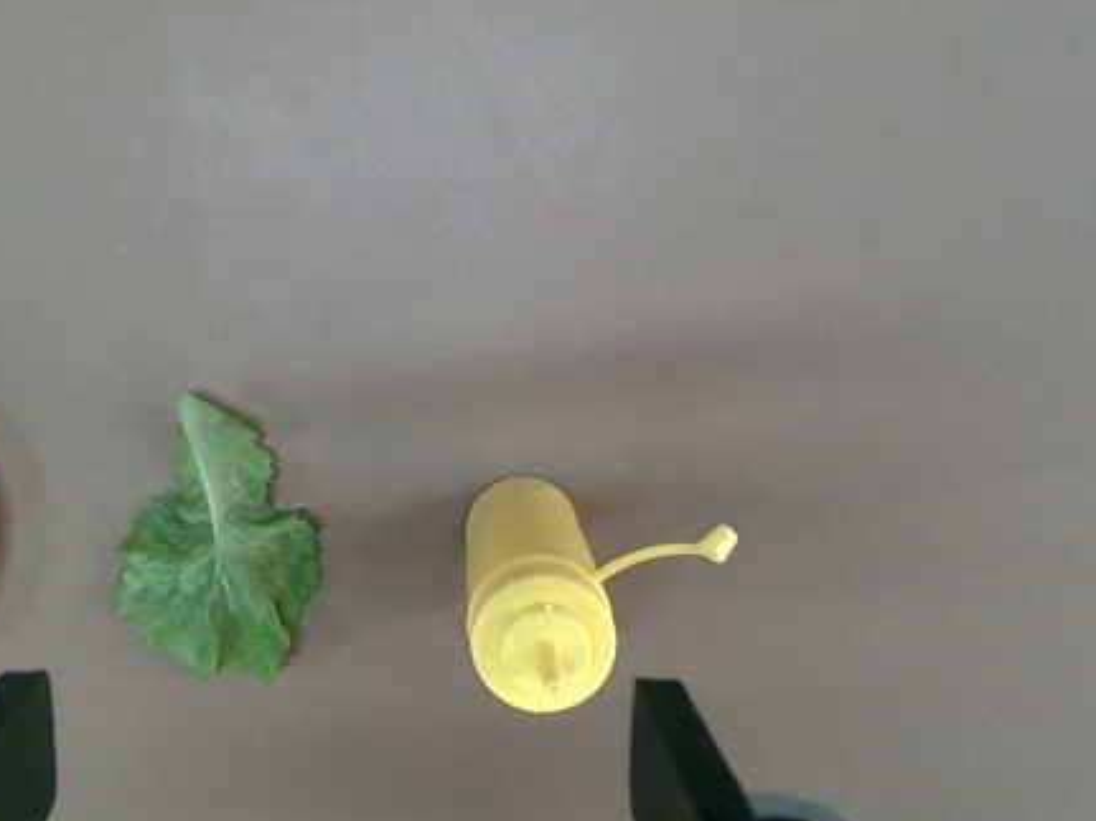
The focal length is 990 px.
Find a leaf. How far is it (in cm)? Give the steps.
Position in the image: (222, 568)
Edges: (179, 661), (267, 447)
Apparent size = √((267 − 179)² + (661 − 447)²) = 231 px
Physical size ≈ 14.2 cm
Distance from the camera = focal length × physical size ÷ apparent size = 990 × 14.2 ÷ 231 = 60.9 cm
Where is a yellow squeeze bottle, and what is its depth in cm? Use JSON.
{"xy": [540, 606], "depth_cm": 41.0}
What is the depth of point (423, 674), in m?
0.590
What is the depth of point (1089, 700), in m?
0.571
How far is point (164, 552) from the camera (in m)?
0.575
